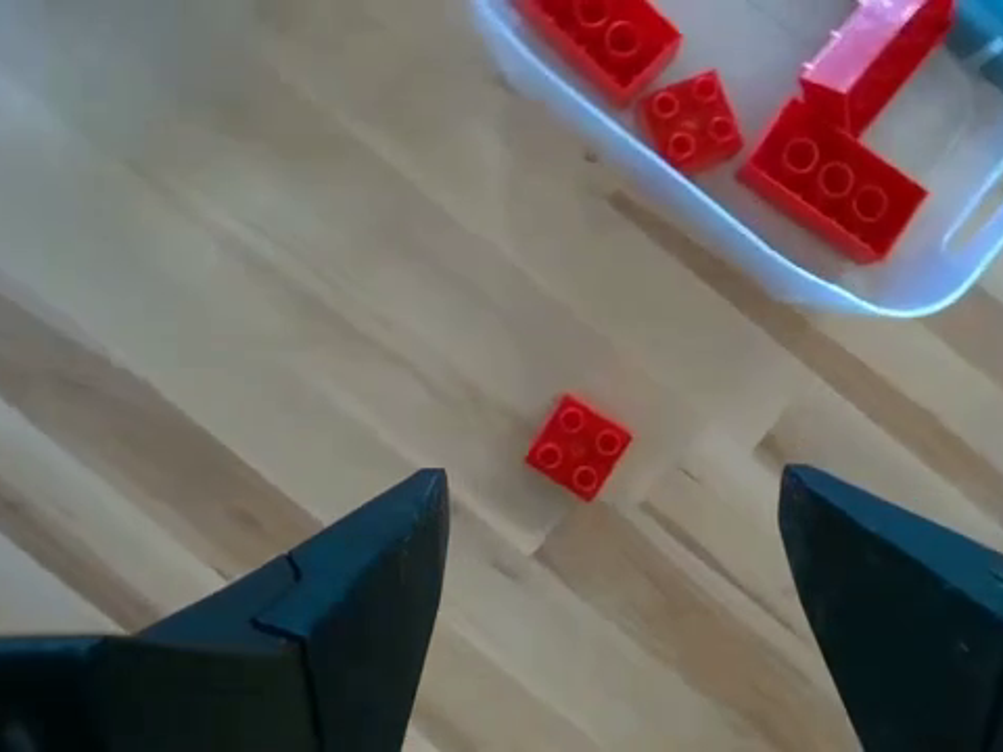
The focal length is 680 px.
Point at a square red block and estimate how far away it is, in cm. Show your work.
Location: (686, 115)
Endpoints: (673, 83), (708, 168)
Span in the image = sqrt((708 - 673)^2 + (168 - 83)^2) = 92 px
Physical span: about 3.4 cm
Depth = focal length * physical span / span in the image = 680 * 3.4 / 92 = 25.1 cm
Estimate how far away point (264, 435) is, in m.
0.277
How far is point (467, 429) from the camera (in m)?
0.278
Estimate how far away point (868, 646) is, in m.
0.081
